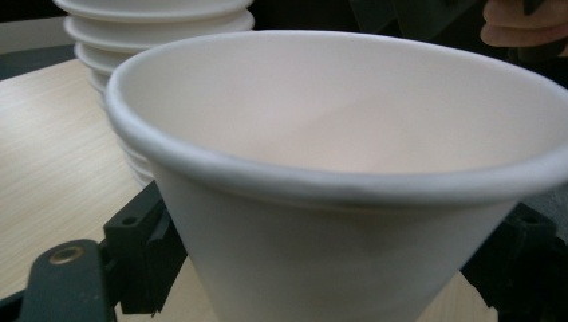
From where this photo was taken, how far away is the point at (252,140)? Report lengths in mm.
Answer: 95 mm
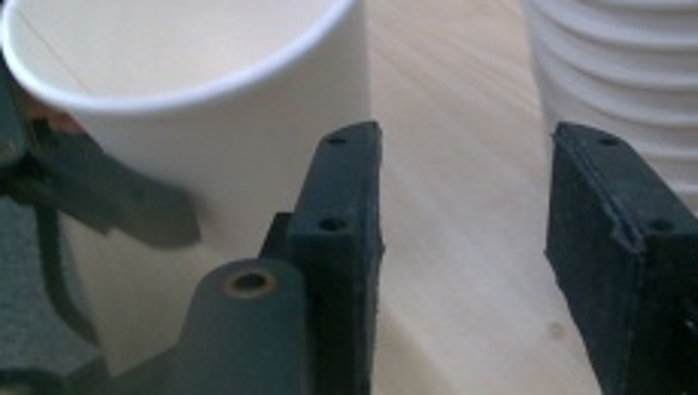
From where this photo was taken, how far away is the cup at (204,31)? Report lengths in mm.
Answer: 199 mm
